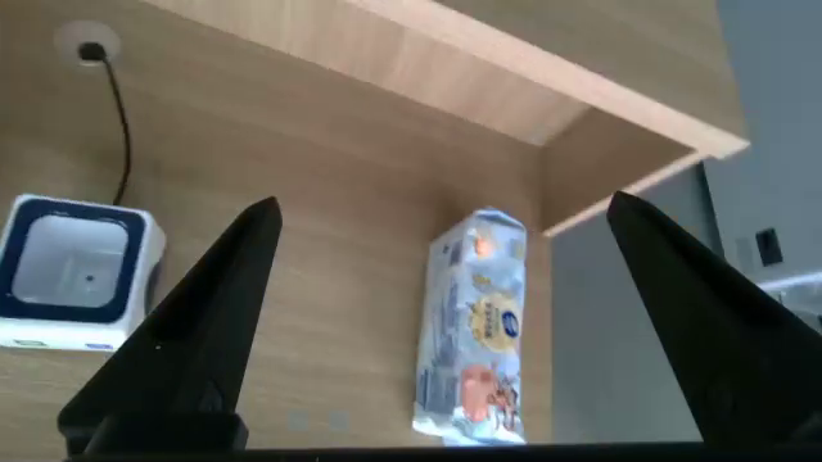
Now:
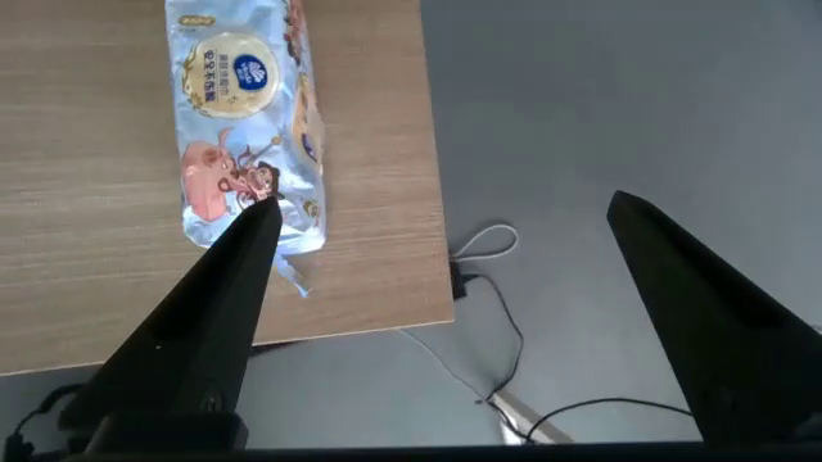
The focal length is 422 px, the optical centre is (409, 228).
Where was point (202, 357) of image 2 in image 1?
on the gripper
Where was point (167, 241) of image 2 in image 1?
[366, 405]
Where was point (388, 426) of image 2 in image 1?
out of view
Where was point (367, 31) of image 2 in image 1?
hidden
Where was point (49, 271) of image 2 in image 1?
[275, 410]
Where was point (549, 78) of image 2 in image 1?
hidden
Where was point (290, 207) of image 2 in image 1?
[520, 421]
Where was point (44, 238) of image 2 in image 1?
[278, 380]
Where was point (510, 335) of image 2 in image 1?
out of view
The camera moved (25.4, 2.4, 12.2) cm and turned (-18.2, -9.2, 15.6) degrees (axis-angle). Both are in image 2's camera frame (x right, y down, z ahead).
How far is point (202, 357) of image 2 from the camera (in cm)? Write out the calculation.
In image 1: it moves with the camera, so can't triangulate
Estimated depth ≈ 7.3 cm
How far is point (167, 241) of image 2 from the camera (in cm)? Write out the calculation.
In image 1: (366, 405)
Lens distortion: small
With the camera's turn undone = (366, 405) rotated by (18.2, 9.2, -15.6) degrees = (463, 259)
Shift in x = 463 - 167 = 296 px
Pixels from centre = 463 - 409 = 54 px
Depth = (focal length · move right - pixels from centre · move ahead) / shift = (422 · 25.4 - 54 · 12.2) / 296 = (10718.8 - 658.8) / 296 = 10060 / 296 = 34.0 cm
